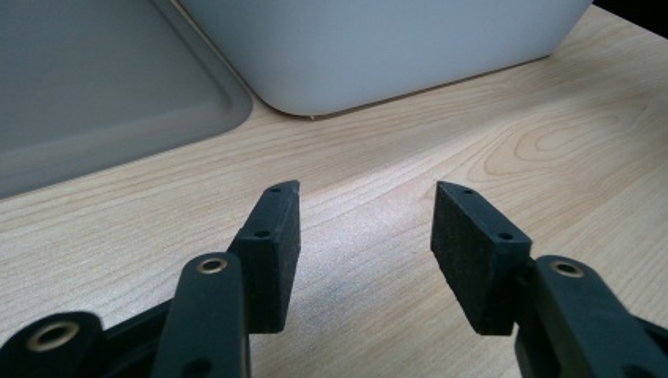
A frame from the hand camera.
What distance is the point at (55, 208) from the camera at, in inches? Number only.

4.9

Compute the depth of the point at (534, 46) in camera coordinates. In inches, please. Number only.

10.7

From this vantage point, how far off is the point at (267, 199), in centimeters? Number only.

8.8

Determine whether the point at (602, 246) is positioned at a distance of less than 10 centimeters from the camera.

No.

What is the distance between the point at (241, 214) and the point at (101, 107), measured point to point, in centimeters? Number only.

9.1

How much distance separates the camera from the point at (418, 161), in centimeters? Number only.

18.1

